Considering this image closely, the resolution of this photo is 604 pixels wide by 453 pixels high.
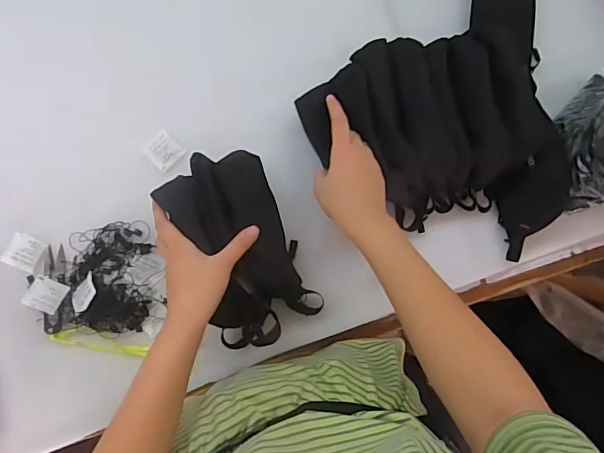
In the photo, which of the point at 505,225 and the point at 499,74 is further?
the point at 505,225

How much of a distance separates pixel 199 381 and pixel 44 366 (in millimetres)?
174

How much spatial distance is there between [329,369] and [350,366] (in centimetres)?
2.5

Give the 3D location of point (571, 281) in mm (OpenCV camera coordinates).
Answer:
(580, 118, 1008)

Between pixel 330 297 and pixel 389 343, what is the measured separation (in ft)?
0.296

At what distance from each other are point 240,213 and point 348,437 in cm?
26.2

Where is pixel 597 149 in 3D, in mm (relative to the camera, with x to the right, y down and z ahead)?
(350, -92, 555)

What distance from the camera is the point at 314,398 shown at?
0.420 metres

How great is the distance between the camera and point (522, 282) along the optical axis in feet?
2.058

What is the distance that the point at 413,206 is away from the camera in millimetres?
618

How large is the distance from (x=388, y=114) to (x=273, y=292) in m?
0.245

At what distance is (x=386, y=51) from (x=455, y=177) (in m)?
0.175

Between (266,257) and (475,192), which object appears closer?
(266,257)

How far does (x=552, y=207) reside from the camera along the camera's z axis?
0.608 meters

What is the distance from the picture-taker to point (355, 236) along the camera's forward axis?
1.534ft

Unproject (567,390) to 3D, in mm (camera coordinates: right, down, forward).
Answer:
(635, 392, 1119)

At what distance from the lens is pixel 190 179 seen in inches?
20.10

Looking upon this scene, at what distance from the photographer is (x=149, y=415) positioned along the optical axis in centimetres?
37.4

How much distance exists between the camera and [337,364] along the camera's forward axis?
46.0 centimetres

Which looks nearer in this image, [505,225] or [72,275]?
[72,275]

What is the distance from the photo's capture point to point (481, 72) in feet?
1.816
